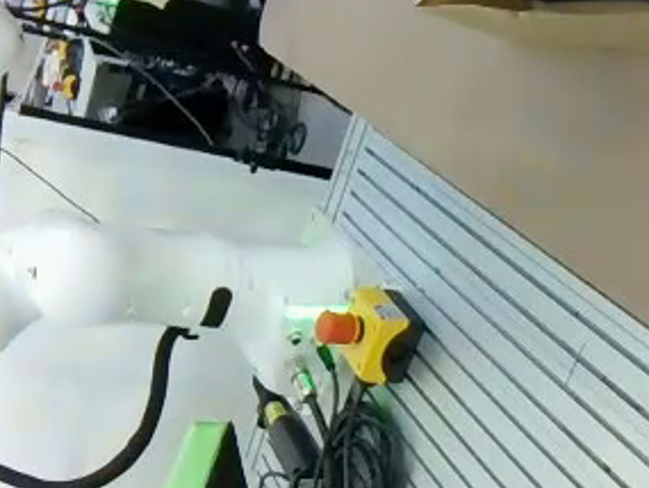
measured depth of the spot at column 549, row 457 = 27 inches
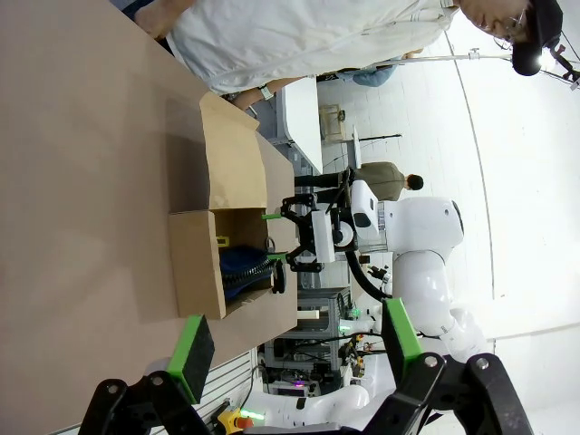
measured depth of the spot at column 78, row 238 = 14 inches
